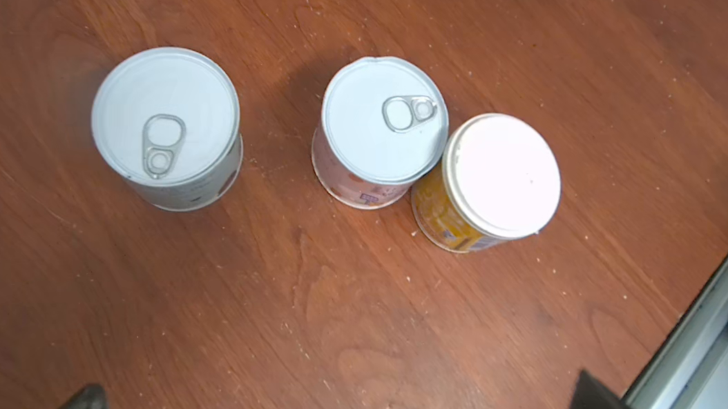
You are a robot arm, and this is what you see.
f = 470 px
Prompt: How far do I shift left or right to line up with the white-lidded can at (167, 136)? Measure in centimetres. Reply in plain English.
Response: 9.0 centimetres left or so.

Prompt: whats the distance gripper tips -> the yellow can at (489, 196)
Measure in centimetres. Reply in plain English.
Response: Distance is 17.6 centimetres.

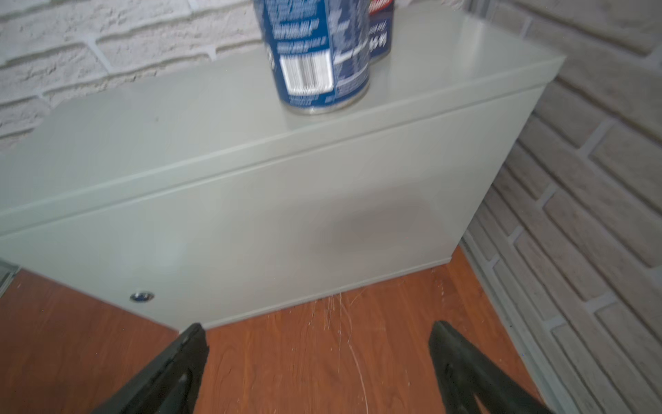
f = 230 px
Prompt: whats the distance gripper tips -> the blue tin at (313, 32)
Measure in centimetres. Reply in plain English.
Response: Distance is 16.3 centimetres.

